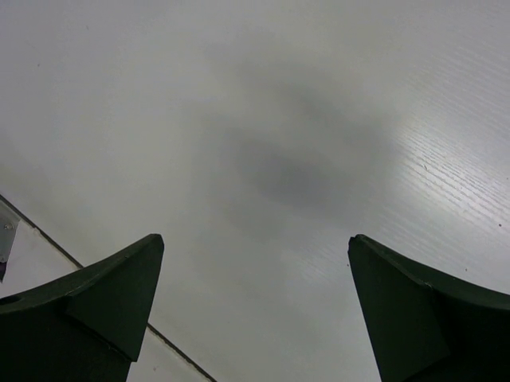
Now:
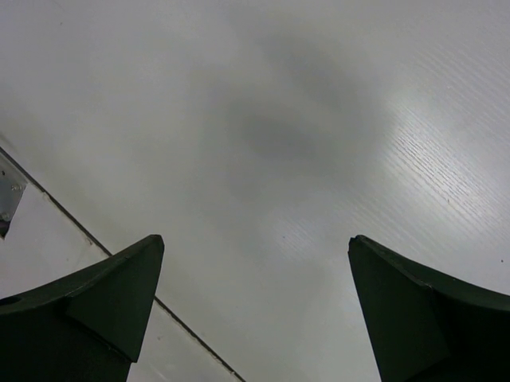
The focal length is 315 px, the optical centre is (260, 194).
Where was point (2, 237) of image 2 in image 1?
[1, 280]
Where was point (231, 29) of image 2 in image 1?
[183, 38]
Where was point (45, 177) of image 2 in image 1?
[35, 213]
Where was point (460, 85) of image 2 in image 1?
[409, 44]
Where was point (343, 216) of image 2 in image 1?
[318, 203]
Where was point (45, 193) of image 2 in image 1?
[36, 229]
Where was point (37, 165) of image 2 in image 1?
[28, 202]
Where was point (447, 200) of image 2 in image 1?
[423, 166]
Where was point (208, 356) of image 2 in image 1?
out of view
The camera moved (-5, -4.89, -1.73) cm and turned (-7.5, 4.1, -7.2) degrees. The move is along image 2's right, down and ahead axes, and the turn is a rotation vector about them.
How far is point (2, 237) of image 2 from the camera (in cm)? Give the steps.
Same point in image 1: (1, 280)
Lens distortion: small
Corrected for the turn = (1, 280) rotated by (7.5, -4.1, 7.2) degrees = (-40, 206)
Parallax in x = -40 - 2 = -42 px
Pixels from centre = -40 - 260 = -300 px
Depth = (focal length · move right - pixels from centre · move ahead) / parallax = (315 · (-5) - (-300) · (-1.73)) / (-42) = (-1575 - 519) / (-42) = -2094 / (-42) = 49.9 cm
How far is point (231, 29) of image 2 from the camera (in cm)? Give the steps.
Same point in image 1: (183, 38)
Lens distortion: small
Corrected for the turn = (183, 38) rotated by (7.5, -4.1, 7.2) degrees = (176, -32)
Parallax in y = -32 - 29 = -61 px
Pixels from centre = -32 - 194 = -226 px
Depth = (focal length · move down - pixels from centre · move ahead) / parallax = (315 · (-4.89) - (-226) · (-1.73)) / (-61) = (-1540.35 - 390.98) / (-61) = -1931.33 / (-61) = 31.7 cm
